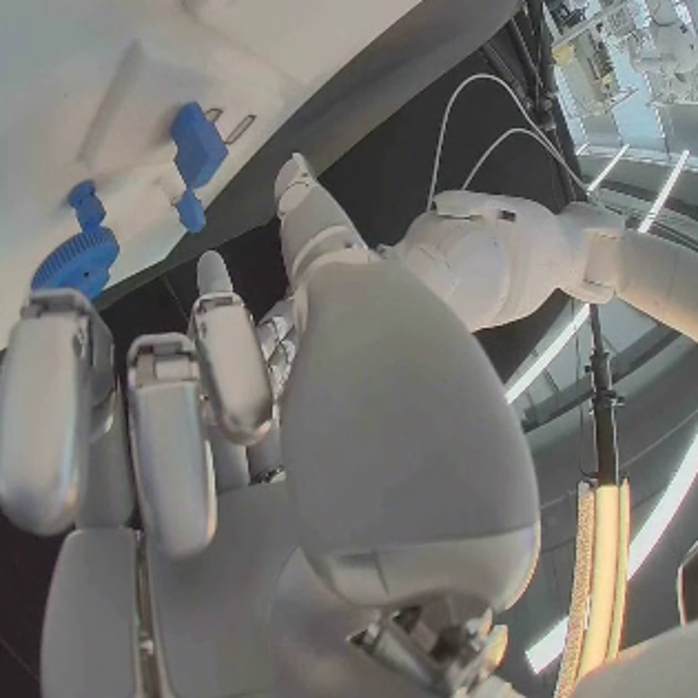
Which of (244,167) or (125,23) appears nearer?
(125,23)

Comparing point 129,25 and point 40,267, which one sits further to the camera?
point 40,267

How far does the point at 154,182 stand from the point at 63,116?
0.10 m

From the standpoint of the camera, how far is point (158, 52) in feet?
0.21

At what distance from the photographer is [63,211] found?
9.0 centimetres

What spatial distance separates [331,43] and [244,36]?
0.08 m

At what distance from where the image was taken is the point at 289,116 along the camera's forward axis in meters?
0.21

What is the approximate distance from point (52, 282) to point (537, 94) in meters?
0.79

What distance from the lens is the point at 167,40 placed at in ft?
0.21

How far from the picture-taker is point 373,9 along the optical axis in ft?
0.42

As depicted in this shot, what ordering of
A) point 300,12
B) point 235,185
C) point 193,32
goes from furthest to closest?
point 235,185 → point 300,12 → point 193,32

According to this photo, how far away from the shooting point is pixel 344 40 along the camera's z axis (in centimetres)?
14.6

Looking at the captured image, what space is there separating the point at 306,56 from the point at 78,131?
4.80 inches

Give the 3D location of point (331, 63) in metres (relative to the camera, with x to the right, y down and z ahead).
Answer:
(-0.007, -0.153, 0.163)

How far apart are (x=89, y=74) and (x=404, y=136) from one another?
0.66 m

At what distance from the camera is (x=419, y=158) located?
625 mm

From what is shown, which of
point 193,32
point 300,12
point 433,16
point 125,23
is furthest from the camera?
point 433,16

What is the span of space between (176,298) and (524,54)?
1103 millimetres

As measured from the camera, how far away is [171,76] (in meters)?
0.08

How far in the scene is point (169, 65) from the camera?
7.2 centimetres

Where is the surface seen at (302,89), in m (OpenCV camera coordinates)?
(-0.029, -0.146, 0.176)

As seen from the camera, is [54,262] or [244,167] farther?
[244,167]

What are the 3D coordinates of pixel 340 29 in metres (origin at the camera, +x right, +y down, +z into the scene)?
(0.001, -0.143, 0.129)
